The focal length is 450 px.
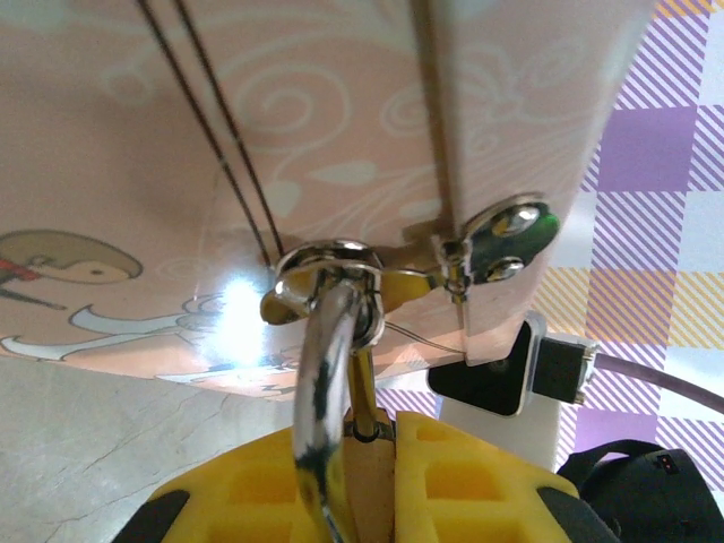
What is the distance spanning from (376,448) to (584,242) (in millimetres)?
512

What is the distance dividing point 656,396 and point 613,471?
0.372 metres

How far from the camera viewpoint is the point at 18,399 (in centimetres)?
12.6

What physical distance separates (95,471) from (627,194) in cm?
54.2

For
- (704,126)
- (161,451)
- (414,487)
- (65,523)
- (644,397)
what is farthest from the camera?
(644,397)

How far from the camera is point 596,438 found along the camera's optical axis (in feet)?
1.770

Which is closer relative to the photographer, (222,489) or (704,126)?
(222,489)

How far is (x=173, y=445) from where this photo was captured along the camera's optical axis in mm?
193

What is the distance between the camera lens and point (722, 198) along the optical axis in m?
0.466

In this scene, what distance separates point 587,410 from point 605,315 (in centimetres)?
11.9

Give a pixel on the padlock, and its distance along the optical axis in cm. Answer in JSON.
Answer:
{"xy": [368, 464], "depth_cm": 7.5}

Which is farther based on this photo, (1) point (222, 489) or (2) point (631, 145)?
(2) point (631, 145)

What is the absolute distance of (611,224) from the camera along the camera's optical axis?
50.1cm

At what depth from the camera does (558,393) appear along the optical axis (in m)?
0.176

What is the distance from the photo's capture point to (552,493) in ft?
0.202

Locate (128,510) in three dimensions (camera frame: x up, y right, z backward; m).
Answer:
(-0.091, -0.087, -0.169)

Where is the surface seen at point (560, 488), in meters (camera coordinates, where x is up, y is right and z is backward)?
(-0.031, 0.029, -0.063)

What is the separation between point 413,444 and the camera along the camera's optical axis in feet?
0.251
